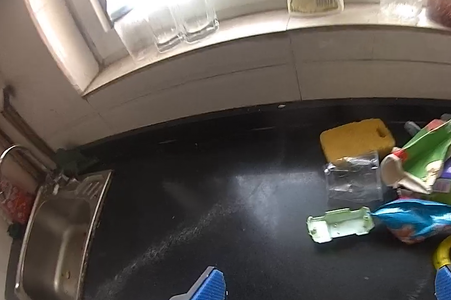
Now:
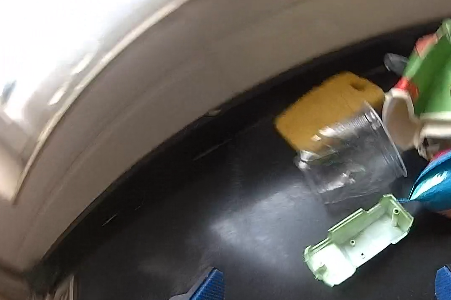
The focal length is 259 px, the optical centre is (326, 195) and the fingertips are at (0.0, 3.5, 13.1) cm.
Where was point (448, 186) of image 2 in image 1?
[397, 216]
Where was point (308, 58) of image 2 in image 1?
[359, 97]
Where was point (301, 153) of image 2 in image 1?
[328, 163]
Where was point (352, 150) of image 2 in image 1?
[356, 174]
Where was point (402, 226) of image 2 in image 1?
[367, 227]
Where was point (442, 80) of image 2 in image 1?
[429, 155]
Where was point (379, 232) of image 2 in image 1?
[352, 225]
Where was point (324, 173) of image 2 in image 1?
[336, 179]
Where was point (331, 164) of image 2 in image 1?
[342, 176]
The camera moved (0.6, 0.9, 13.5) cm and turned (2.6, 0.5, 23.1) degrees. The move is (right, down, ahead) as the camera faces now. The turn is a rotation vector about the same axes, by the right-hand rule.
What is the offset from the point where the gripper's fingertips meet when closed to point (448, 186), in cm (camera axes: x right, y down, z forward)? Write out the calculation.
Match in image 1: (397, 216)
Lens distortion: too large to triangulate
Depth ≈ 15.3 cm
Right of the camera ≈ 7.8 cm
Down from the camera ≈ -0.6 cm
Offset = (right, down, depth) − fingertips = (7.8, -0.6, 15.3) − (0.0, 3.5, 13.1) = (7.8, -4.1, 2.2) cm
Would the fingertips close on that exact spot? no
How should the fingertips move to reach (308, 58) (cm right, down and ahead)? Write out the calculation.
Match in image 1: (359, 97)
Lens distortion: too large to triangulate
Depth ≈ 27.0 cm
Right of the camera ≈ -2.1 cm
Down from the camera ≈ -15.9 cm
Offset = (right, down, depth) − fingertips = (-2.1, -15.9, 27.0) − (0.0, 3.5, 13.1) = (-2.1, -19.4, 13.9) cm
Would the fingertips close on that exact spot? no
